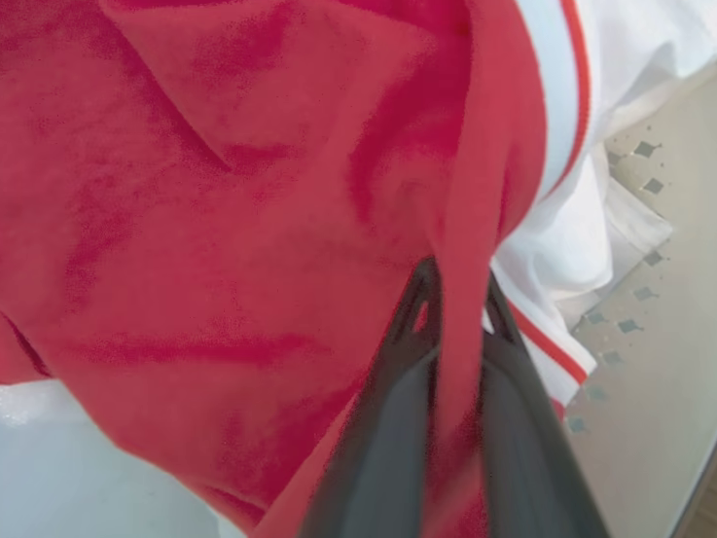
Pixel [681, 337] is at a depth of 5.0in.
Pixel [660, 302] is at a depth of 5.4in.
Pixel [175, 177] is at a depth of 5.7in.
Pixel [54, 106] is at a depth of 5.7in.
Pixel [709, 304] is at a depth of 4.8in.
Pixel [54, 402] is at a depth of 6.0in.
